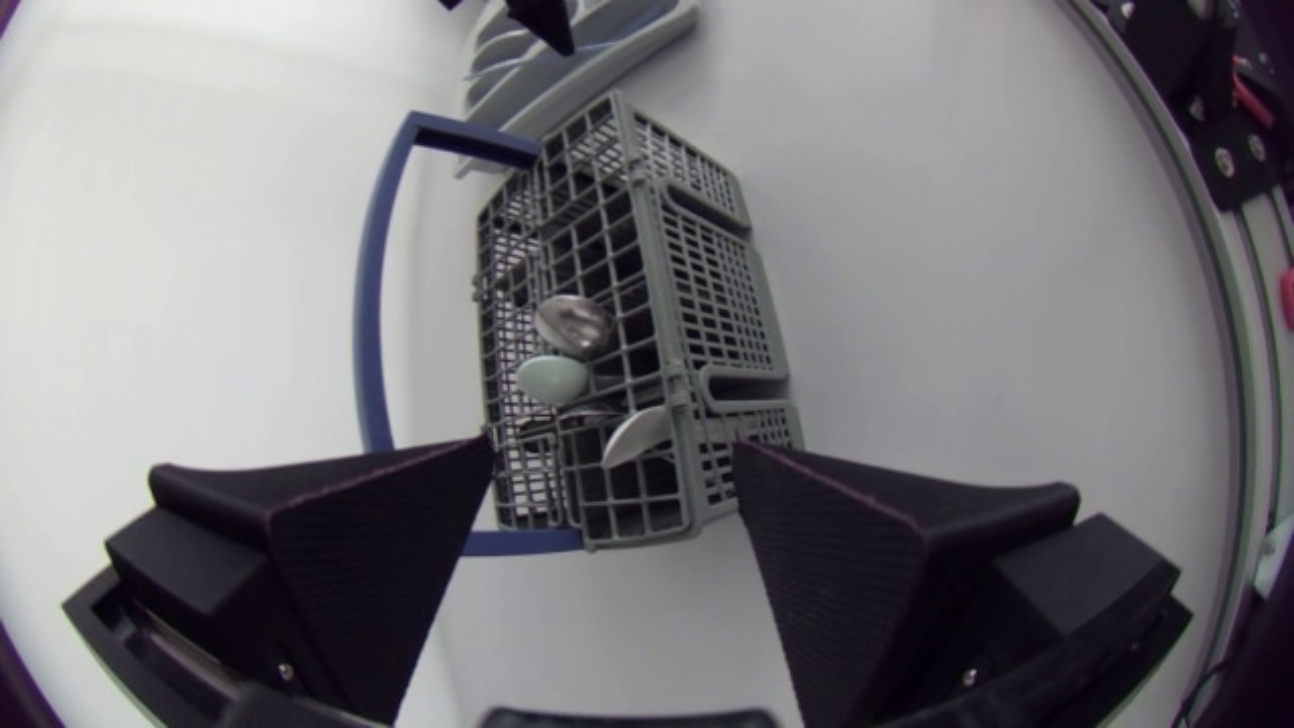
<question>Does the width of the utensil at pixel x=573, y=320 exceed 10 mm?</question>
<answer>Yes</answer>
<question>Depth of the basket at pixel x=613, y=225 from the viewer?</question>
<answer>20.8 cm</answer>
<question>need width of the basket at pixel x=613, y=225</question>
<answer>18.0 cm</answer>
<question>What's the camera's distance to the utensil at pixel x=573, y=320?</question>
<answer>19.4 cm</answer>
